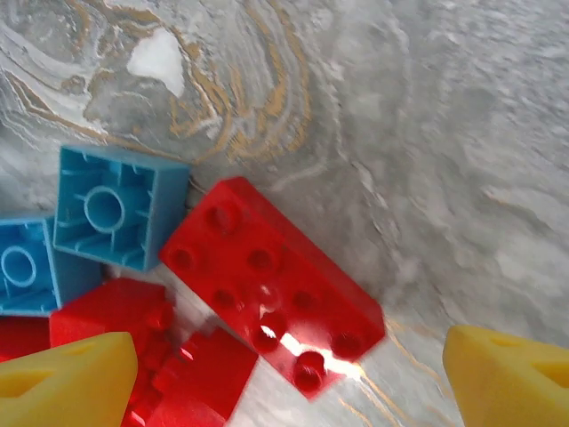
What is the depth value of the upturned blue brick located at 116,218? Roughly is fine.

Around 10 cm.

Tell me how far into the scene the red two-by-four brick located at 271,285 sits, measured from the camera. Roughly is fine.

I'd say 10 cm.

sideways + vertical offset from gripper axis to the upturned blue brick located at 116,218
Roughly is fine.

I'd say 5 cm to the left and 3 cm up.

